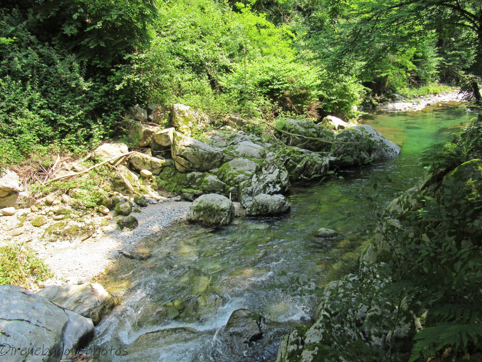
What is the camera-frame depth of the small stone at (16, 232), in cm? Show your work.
Edges: (6, 234), (25, 229)
Real span parallel to the image plane ≈ 41.1 cm
Span in the image = √((25 − 6)² + (234 − 229)²) = 20 px
Focal length ≈ 270 px
Depth = focal length × real span / span in the image = 270 × 41.1 / 20 = 554.9 cm
